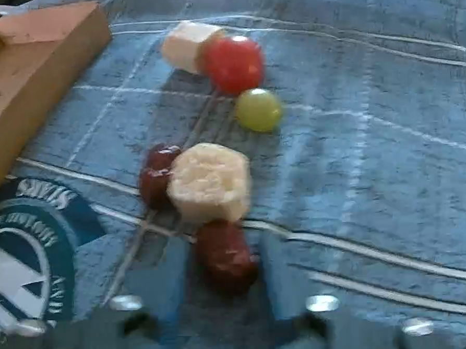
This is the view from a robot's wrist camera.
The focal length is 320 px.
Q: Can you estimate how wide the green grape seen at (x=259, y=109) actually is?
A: 2.3 centimetres
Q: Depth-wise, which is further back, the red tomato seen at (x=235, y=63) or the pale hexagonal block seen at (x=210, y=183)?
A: The red tomato
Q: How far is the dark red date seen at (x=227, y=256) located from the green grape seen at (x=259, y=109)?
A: 7.3 centimetres
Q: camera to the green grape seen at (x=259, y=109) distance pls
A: 15.1 centimetres
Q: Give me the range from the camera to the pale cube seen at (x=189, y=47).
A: 17.7 centimetres
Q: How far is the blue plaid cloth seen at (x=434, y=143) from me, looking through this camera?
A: 13.4 centimetres
